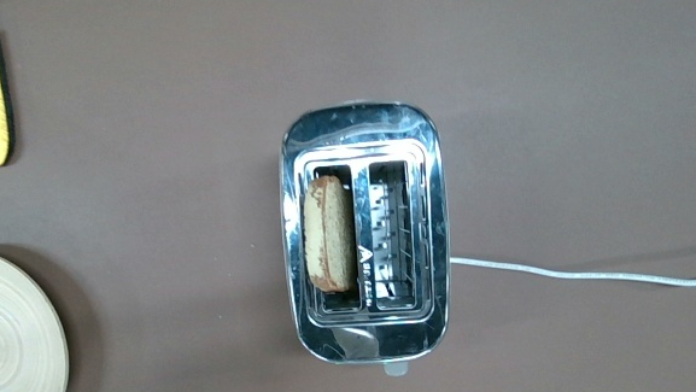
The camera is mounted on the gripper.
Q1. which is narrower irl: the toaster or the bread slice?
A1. bread slice

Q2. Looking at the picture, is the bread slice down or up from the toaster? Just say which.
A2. down

